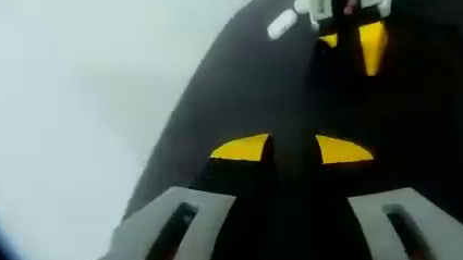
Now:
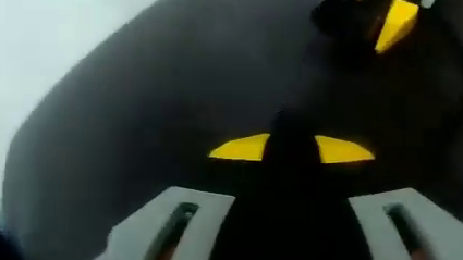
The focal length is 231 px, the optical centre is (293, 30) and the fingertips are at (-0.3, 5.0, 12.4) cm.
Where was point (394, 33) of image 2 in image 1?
[375, 53]
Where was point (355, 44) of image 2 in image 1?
[353, 78]
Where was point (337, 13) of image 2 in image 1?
[324, 69]
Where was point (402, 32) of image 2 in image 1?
[381, 48]
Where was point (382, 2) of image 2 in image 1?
[351, 34]
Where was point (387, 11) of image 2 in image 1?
[359, 39]
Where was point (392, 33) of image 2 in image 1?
[374, 54]
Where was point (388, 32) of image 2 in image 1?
[369, 55]
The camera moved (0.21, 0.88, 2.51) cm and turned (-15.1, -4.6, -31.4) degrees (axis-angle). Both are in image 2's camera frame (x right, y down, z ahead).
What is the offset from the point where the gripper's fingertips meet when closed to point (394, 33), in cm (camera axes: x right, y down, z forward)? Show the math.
Same point in image 1: (375, 53)
Lens distortion: small
Without the rotation = (375, 53) rotated by (15.1, 4.6, 31.4) degrees = (386, 40)
Parallax in x = 386 - 394 = -8 px, too small to triangulate
Depth by eye ≈ 16.9 cm
Right of the camera ≈ 8.0 cm
Down from the camera ≈ 0.2 cm
From the fingertips = (right, down, depth) - fingertips = (8.0, 0.2, 16.9) - (-0.3, 5.0, 12.4) = (8.3, -4.8, 4.5) cm
Between the fingers? no
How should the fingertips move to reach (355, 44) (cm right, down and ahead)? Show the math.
Same point in image 1: (353, 78)
Lens distortion: small
Without the rotation = (353, 78) rotated by (15.1, 4.6, 31.4) degrees = (352, 48)
Parallax in y = 48 - 44 = 4 px, too small to triangulate
Depth by eye ≈ 17.4 cm
Right of the camera = (x - centre x) * depth / focal length = (355 - 293) * 17.4 / 231 = 4.7 cm
Down from the camera = (y - centre y) * depth / focal length = (44 - 30) * 17.4 / 231 = 1.1 cm
From the fingertips = (right, down, depth) - fingertips = (4.7, 1.1, 17.4) - (-0.3, 5.0, 12.4) = (5.0, -3.9, 5.0) cm
Between the fingers? no
